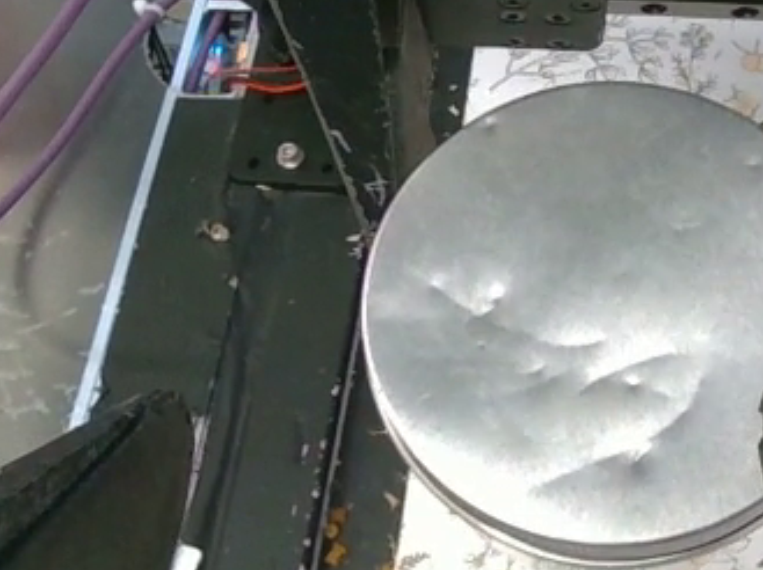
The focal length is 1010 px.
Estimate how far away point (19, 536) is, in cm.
9.6
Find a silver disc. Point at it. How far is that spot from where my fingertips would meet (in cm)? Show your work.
Where the fingertips would meet: pixel (472, 411), depth ≈ 14.9 cm
Silver disc: pixel (615, 276), depth ≈ 16.4 cm
Forward = object depth - fingertip depth = 16.4 - 14.9 = 1.5 cm
Right of the fingertips ≈ 2.3 cm
Down from the fingertips ≈ -2.0 cm
Straight-line distance = sqrt(forward^2 + right^2 + down^2) = sqrt(1.5^2 + 2.3^2 + (-2.0)^2) = 3.4 cm
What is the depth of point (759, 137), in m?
0.173
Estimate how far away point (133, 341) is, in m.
0.498
